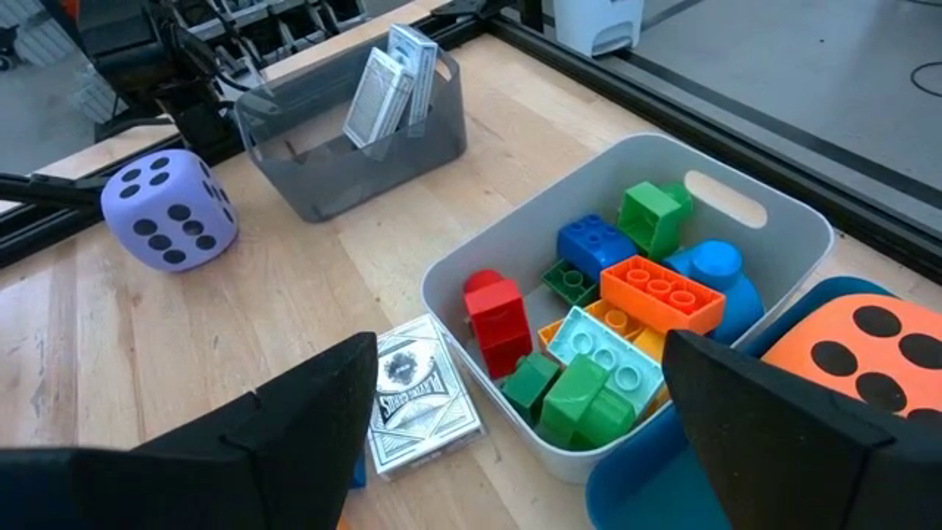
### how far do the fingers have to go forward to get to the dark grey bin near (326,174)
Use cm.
Around 31.1 centimeters.

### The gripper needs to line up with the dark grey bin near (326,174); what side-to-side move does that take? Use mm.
137 millimeters to the left.

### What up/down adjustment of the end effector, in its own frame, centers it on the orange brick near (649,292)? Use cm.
5.5 centimeters down.

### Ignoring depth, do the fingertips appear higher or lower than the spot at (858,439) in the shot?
Higher.

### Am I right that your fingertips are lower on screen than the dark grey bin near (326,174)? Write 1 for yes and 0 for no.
1.

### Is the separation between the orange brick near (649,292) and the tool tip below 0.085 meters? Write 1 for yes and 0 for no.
0

